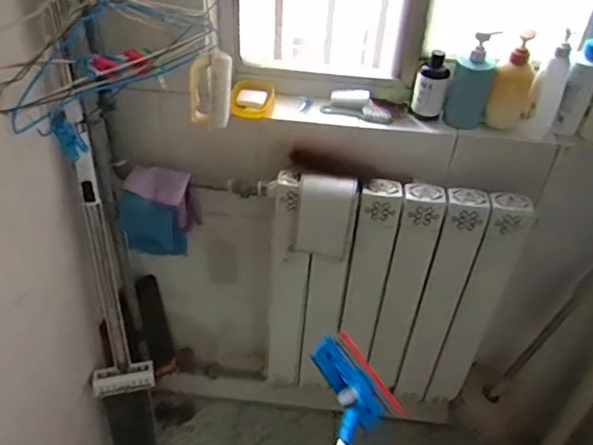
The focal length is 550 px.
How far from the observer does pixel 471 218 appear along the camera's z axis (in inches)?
44.93

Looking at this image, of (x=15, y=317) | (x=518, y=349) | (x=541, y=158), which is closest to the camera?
(x=15, y=317)

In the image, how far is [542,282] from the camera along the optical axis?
1306mm

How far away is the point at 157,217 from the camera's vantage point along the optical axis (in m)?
1.133

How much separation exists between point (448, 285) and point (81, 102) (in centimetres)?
88.0

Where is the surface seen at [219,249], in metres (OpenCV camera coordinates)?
(-0.185, 0.064, 1.323)

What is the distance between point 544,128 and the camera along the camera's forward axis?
120.5 centimetres

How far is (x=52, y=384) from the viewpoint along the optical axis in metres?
1.120

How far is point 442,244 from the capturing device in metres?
1.190

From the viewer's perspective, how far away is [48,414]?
3.760 feet

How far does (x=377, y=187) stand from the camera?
1148 millimetres

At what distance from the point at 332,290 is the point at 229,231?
0.272 meters

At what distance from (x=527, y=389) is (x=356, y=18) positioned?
42.94 inches

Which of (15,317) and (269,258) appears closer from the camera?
(15,317)

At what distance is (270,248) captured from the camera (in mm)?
1245

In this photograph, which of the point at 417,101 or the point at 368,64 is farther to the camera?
the point at 368,64

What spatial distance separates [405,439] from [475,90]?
1120mm

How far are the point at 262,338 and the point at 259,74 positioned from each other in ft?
2.238

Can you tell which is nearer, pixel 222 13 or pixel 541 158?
pixel 222 13

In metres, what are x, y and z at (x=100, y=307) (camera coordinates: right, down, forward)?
(-0.433, 0.189, 1.218)

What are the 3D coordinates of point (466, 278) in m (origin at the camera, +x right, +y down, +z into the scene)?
(0.397, 0.131, 1.283)

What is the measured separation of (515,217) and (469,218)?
9.9 cm

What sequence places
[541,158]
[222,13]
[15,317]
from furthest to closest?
[541,158]
[222,13]
[15,317]
